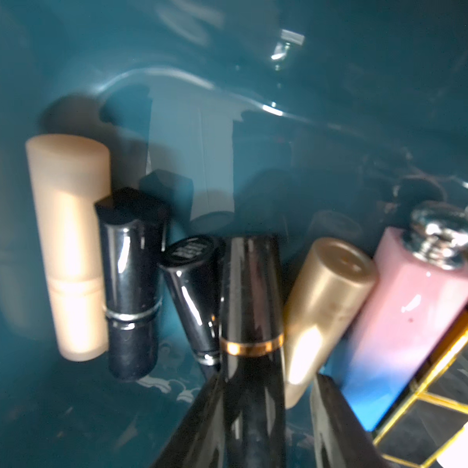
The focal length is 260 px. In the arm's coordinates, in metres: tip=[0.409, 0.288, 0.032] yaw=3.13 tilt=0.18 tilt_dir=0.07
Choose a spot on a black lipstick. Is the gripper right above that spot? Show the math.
Black lipstick: pixel (252, 292)
Spot straight below the gripper: (270, 384)
Offset right in the picture ≈ -0.004 m
Offset up in the picture ≈ 0.042 m
Picture right, in the arm's axes = (cos(yaw), sin(yaw)) = (cos(3.13), sin(3.13)) = (-1.000, 0.012)
Picture up, in the arm's axes = (-sin(yaw), cos(yaw)) = (-0.012, -1.000)
Move = offset right × picture right + offset up × picture up = -0.004 × (-1.000, 0.012) + 0.042 × (-0.012, -1.000) = (0.003, -0.042) m
Goal = tip + move = (0.409, 0.288) + (0.003, -0.042) = (0.412, 0.246) m
Length of the move = √(0.003² + (-0.042)²) = 0.042 m
Lined up (within 0.02 m)? 0.042 ≥ 0.02, so no
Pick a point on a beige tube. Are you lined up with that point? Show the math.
Beige tube: pixel (70, 243)
Spot straight below the gripper: (270, 384)
Offset right in the picture ≈ -0.064 m
Offset up in the picture ≈ 0.047 m
Picture right, in the arm's axes = (cos(yaw), sin(yaw)) = (cos(3.13), sin(3.13)) = (-1.000, 0.012)
Picture up, in the arm's axes = (-sin(yaw), cos(yaw)) = (-0.012, -1.000)
Move = offset right × picture right + offset up × picture up = -0.064 × (-1.000, 0.012) + 0.047 × (-0.012, -1.000) = (0.063, -0.048) m
Goal = tip + move = (0.409, 0.288) + (0.063, -0.048) = (0.472, 0.240) m
Length of the move = √(0.063² + (-0.048)²) = 0.079 m
Lined up (within 0.02 m)? 0.079 ≥ 0.02, so no
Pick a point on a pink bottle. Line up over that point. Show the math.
Pink bottle: pixel (408, 308)
Spot straight below the gripper: (270, 384)
Offset right in the picture ≈ 0.038 m
Offset up in the picture ≈ 0.041 m
Picture right, in the arm's axes = (cos(yaw), sin(yaw)) = (cos(3.13), sin(3.13)) = (-1.000, 0.012)
Picture up, in the arm's axes = (-sin(yaw), cos(yaw)) = (-0.012, -1.000)
Move = offset right × picture right + offset up × picture up = 0.038 × (-1.000, 0.012) + 0.041 × (-0.012, -1.000) = (-0.038, -0.041) m
Goal = tip + move = (0.409, 0.288) + (-0.038, -0.041) = (0.371, 0.247) m
Length of the move = √((-0.038)² + (-0.041)²) = 0.056 m
Lined up before moving (within 0.02 m)? 0.056 ≥ 0.02, so no
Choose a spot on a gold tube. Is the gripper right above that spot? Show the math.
Gold tube: pixel (323, 308)
Spot straight below the gripper: (270, 384)
Offset right in the picture ≈ 0.016 m
Offset up in the picture ≈ 0.036 m
Picture right, in the arm's axes = (cos(yaw), sin(yaw)) = (cos(3.13), sin(3.13)) = (-1.000, 0.012)
Picture up, in the arm's axes = (-sin(yaw), cos(yaw)) = (-0.012, -1.000)
Move = offset right × picture right + offset up × picture up = 0.016 × (-1.000, 0.012) + 0.036 × (-0.012, -1.000) = (-0.016, -0.036) m
Goal = tip + move = (0.409, 0.288) + (-0.016, -0.036) = (0.393, 0.252) m
Length of the move = √((-0.016)² + (-0.036)²) = 0.039 m
Lined up (within 0.02 m)? 0.039 ≥ 0.02, so no
